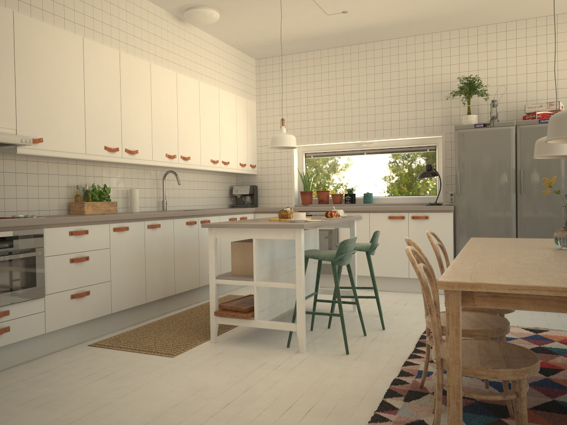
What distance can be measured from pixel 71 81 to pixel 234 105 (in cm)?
250

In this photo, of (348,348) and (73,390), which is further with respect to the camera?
(348,348)

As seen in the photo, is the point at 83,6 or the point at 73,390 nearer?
the point at 73,390

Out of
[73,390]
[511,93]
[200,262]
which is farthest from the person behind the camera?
[511,93]

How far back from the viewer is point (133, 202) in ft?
15.3

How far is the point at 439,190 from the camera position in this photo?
5505 millimetres

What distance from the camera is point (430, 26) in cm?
538

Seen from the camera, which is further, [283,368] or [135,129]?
[135,129]

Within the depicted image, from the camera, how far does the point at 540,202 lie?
473cm

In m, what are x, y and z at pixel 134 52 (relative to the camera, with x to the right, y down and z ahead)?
(-1.33, -1.40, 4.40)

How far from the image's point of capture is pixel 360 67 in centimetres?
595

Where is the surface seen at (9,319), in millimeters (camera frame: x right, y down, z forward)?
(-1678, 679, 3009)

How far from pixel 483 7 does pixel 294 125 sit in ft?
8.28

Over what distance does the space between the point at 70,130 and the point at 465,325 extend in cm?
307

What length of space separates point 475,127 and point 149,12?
3367 mm

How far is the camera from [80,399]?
2.57m

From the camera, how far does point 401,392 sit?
99.5 inches

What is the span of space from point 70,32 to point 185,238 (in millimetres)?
1998

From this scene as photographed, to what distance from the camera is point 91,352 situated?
3375 millimetres

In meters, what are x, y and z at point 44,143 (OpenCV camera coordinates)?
(-1.71, -0.47, 3.51)

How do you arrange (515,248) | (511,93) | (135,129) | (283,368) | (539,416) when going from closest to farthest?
(539,416) < (515,248) < (283,368) < (135,129) < (511,93)

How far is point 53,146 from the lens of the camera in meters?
3.58

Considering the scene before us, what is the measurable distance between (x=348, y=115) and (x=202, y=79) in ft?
5.99
